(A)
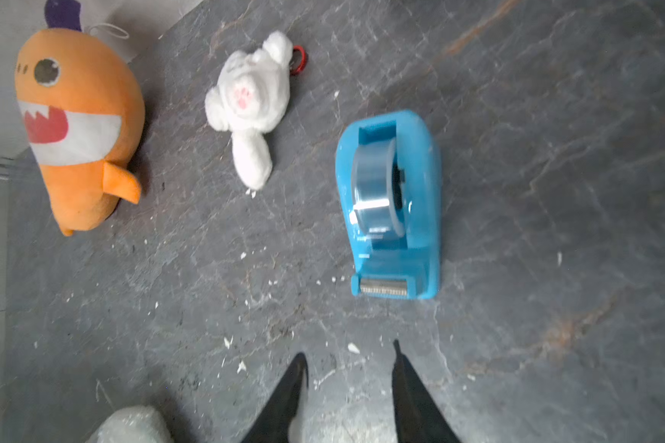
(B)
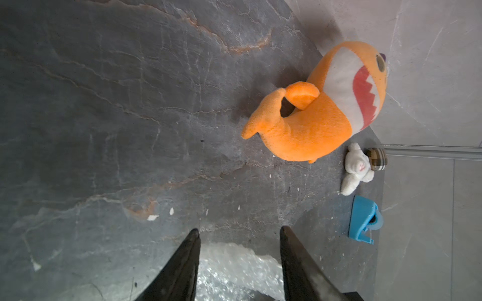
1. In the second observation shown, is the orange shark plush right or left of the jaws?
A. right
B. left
A
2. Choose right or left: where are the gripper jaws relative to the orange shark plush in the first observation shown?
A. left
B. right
B
